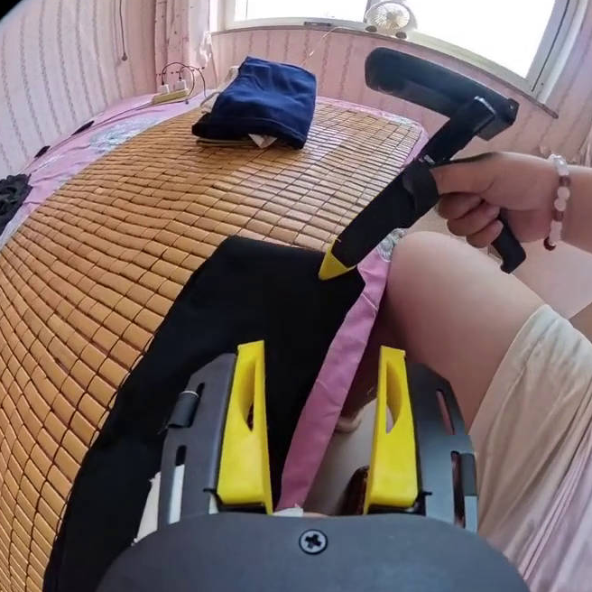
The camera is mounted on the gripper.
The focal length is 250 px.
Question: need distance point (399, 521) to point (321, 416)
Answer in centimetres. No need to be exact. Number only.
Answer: 24

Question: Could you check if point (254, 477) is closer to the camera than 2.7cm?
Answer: Nope

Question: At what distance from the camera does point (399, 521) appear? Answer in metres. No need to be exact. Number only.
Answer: 0.04

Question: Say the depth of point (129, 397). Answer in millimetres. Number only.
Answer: 228

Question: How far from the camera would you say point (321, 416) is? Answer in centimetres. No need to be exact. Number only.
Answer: 26

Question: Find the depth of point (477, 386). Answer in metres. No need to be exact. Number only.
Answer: 0.20

